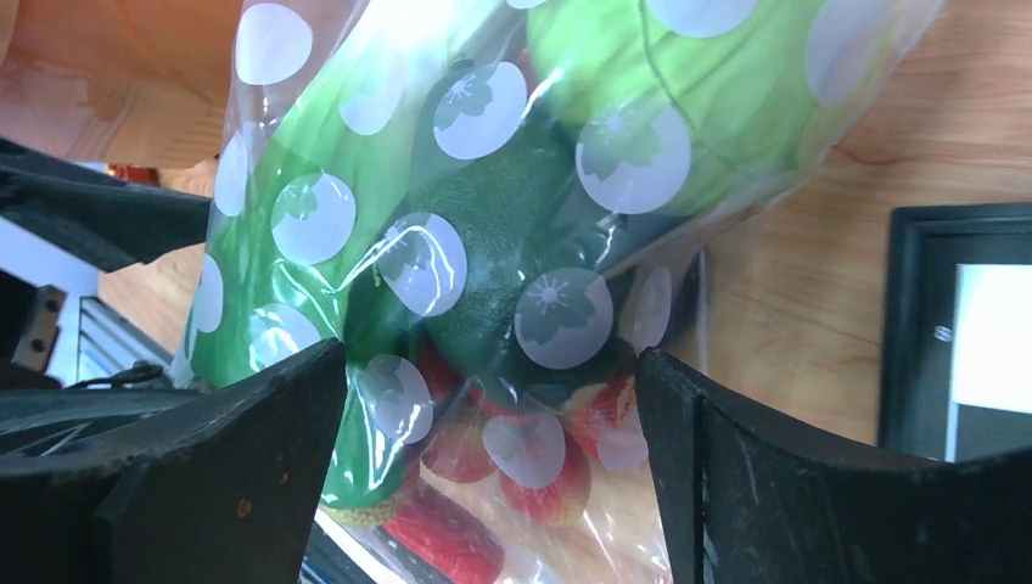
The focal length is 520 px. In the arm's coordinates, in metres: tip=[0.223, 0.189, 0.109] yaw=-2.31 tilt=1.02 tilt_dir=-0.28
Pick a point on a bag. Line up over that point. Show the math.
Bag: pixel (495, 155)
Where the gripper would land: (490, 352)
Offset right in the image ~ 0.019 m
Offset up in the image ~ 0.049 m
Image right, in the arm's axes = (cos(yaw), sin(yaw)) = (cos(-2.31), sin(-2.31)) = (-0.674, -0.739)
Image up, in the arm's axes = (-sin(yaw), cos(yaw)) = (0.739, -0.674)
Move = offset right * image right + offset up * image up = 0.019 * (-0.674, -0.739) + 0.049 * (0.739, -0.674) = (0.023, -0.047) m
Target = tip + move = (0.223, 0.189) + (0.023, -0.047) = (0.246, 0.142) m
Length of the move = sqrt(0.023**2 + (-0.047)**2) = 0.052 m
Lined up to begin with (within 0.02 m)? 0.052 >= 0.02, so no
